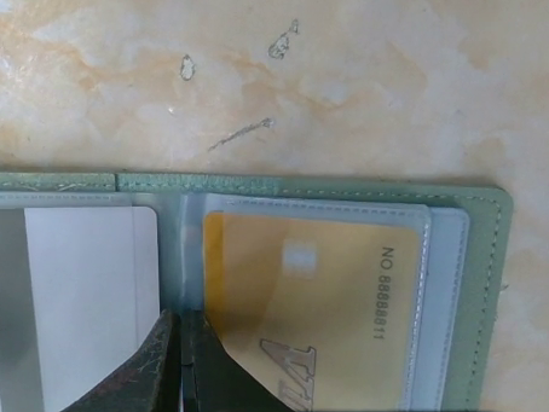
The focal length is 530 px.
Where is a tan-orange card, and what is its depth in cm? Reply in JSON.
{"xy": [310, 279], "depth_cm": 14.7}
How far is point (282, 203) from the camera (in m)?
0.141
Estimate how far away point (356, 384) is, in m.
0.155
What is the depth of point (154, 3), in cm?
13.4
